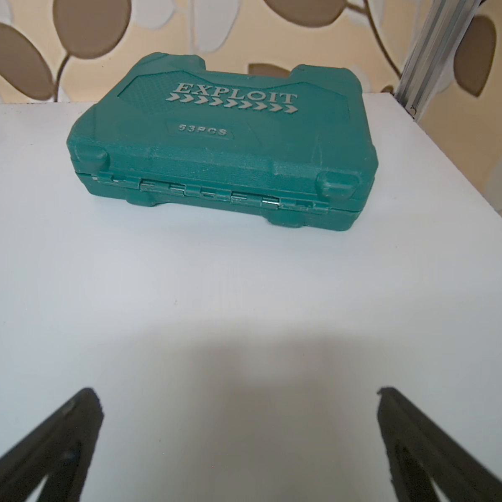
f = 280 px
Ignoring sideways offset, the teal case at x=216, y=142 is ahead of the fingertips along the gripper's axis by 170 mm.
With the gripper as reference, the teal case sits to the left.
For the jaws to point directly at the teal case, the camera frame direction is up.
